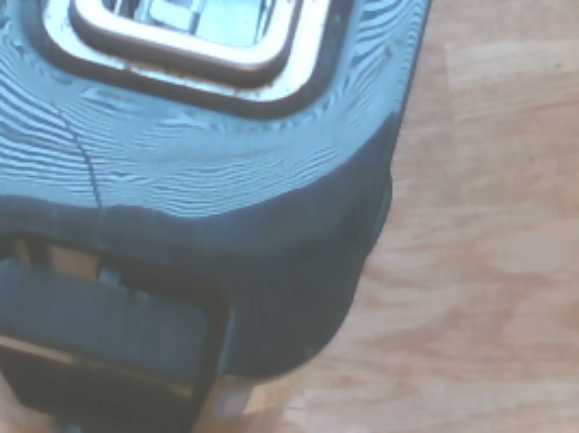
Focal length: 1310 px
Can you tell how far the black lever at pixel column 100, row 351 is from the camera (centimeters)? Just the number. 20.7
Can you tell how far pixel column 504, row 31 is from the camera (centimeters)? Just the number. 39.2
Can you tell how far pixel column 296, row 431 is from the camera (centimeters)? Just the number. 35.6
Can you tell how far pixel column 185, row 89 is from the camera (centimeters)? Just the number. 21.9
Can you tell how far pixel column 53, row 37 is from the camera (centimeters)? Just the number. 21.7
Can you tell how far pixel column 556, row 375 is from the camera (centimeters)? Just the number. 36.9
